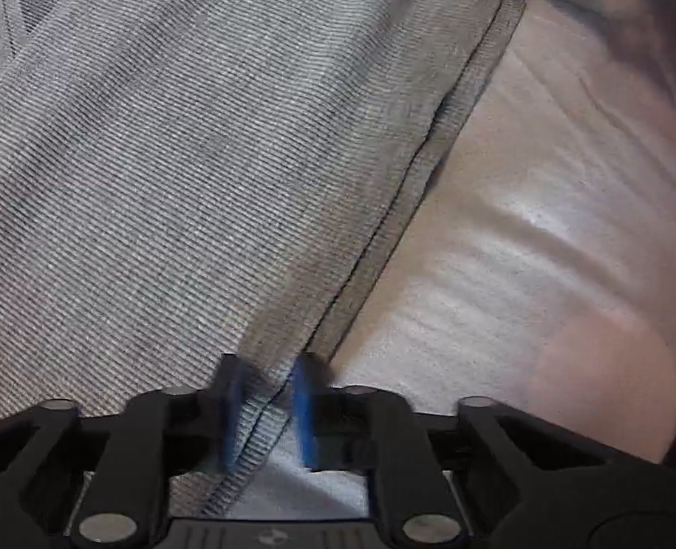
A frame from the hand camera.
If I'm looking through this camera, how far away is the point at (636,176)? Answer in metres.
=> about 0.189 metres
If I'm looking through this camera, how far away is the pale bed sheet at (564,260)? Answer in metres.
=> about 0.181 metres
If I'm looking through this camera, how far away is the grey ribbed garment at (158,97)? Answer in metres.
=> about 0.195 metres
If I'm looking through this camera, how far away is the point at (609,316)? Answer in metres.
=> about 0.177 metres
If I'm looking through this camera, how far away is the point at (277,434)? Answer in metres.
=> about 0.162 metres
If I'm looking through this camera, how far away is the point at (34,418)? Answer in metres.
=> about 0.083 metres
